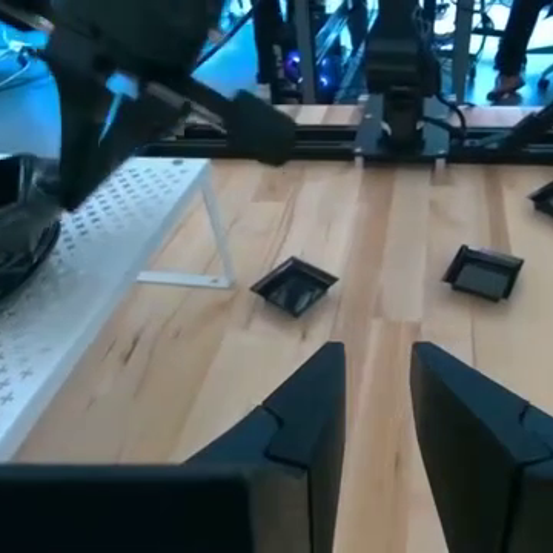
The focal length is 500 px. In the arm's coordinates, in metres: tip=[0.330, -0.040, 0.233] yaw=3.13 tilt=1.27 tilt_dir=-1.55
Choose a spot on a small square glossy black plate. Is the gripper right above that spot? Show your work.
Small square glossy black plate: at (295, 284)
Going straight down, the gripper lands: below the image
Offset right in the image: about -0.071 m
Offset up in the image: about 0.307 m
Image right, in the arm's axes = (cos(yaw), sin(yaw)) = (cos(3.13), sin(3.13)) = (-1.000, 0.012)
Image up, in the arm's axes = (-sin(yaw), cos(yaw)) = (-0.012, -1.000)
Move = offset right * image right + offset up * image up = -0.071 * (-1.000, 0.012) + 0.307 * (-0.012, -1.000) = (0.067, -0.308) m
Goal = tip + move = (0.330, -0.040) + (0.067, -0.308) = (0.397, -0.348) m
Length of the move = sqrt(0.067^2 + (-0.308)^2) = 0.315 m
Lined up (within 0.02 m)? 0.315 >= 0.02, so no
